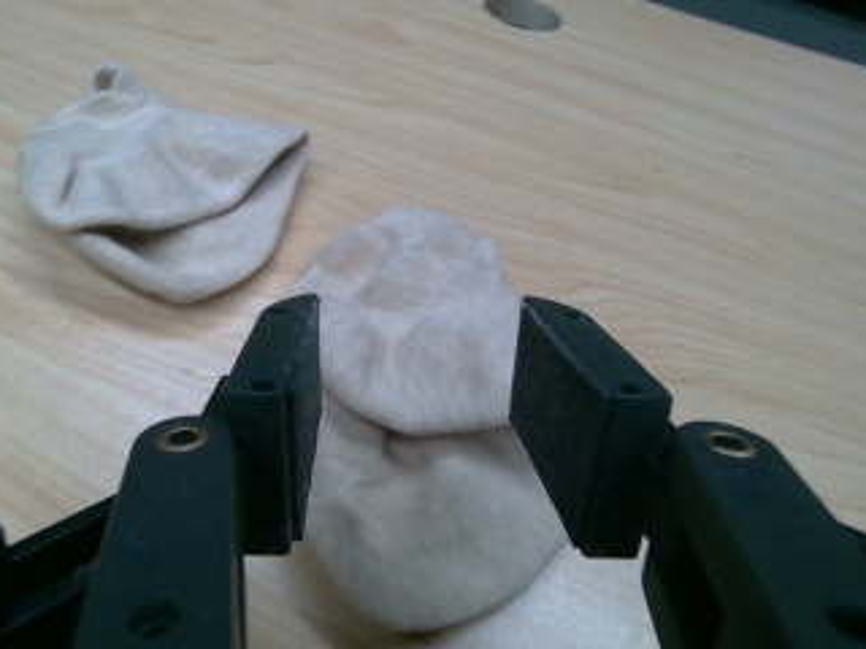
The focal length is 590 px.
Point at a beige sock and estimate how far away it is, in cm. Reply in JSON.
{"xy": [161, 182], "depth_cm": 18.2}
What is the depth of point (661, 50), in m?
0.353
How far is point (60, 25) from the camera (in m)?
0.271
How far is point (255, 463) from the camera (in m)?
0.076
